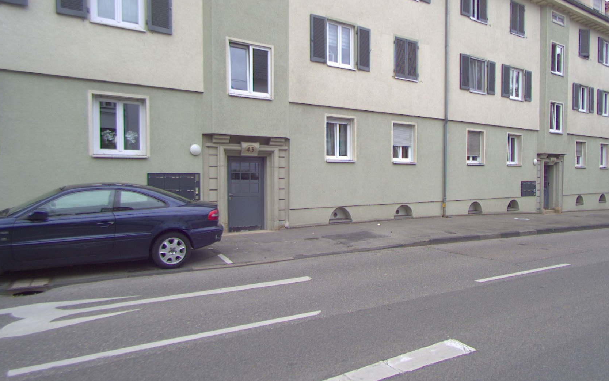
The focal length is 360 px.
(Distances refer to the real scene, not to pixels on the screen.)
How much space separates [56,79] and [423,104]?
37.5ft

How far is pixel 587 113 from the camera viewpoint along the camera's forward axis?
19895 millimetres

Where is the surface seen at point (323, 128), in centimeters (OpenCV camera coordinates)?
(63, -195, 1164)

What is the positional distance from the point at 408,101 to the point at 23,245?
11844 mm

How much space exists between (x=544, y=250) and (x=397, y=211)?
5.81 m

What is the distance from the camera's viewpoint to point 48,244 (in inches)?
214

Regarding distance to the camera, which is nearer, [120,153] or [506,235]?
[120,153]

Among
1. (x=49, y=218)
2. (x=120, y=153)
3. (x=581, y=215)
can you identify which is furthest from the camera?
(x=581, y=215)

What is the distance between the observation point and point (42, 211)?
5.47m

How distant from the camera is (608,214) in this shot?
1591 cm

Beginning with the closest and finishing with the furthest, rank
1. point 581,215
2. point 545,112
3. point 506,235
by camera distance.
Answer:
point 506,235 < point 581,215 < point 545,112

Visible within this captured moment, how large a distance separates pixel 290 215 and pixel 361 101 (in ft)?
14.6

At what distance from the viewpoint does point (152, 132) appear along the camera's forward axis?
9.15m

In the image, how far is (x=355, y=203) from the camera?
40.4 feet

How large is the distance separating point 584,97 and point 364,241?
1915 cm

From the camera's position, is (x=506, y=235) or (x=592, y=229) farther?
(x=592, y=229)

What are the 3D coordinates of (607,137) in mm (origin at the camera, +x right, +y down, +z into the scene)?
(18810, -3153, 21410)

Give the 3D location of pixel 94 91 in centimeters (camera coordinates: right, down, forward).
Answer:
(-495, -224, 869)

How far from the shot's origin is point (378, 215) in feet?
41.8

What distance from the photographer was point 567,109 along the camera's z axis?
741 inches

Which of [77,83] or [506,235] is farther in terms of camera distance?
[506,235]

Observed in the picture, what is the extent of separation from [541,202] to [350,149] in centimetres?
1306

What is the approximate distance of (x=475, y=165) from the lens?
15.3m
